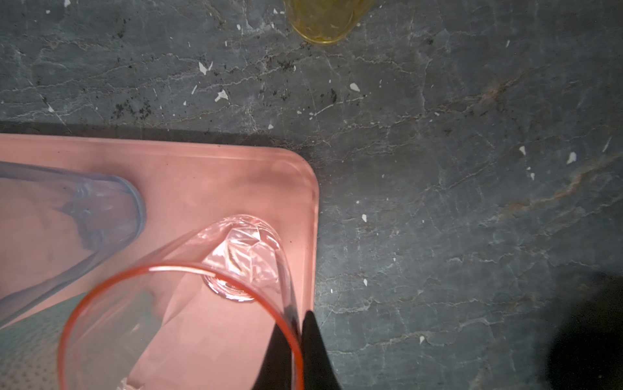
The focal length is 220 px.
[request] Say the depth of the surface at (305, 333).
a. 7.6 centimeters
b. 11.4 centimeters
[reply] a. 7.6 centimeters
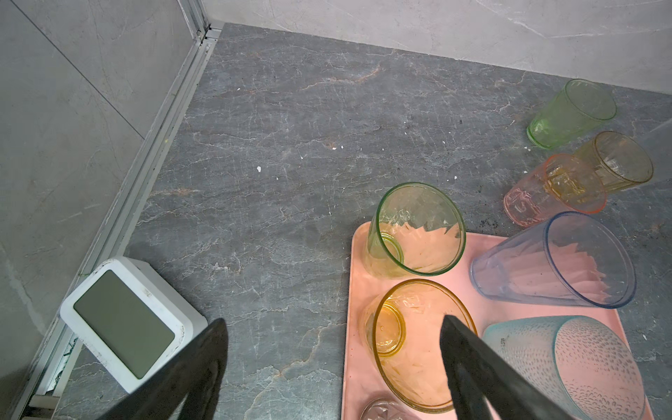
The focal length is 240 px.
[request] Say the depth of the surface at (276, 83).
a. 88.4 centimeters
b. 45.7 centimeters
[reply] b. 45.7 centimeters
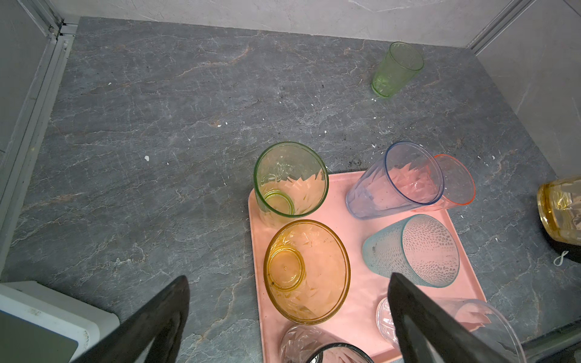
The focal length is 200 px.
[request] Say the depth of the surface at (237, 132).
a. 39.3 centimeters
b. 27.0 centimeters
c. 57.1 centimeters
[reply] a. 39.3 centimeters
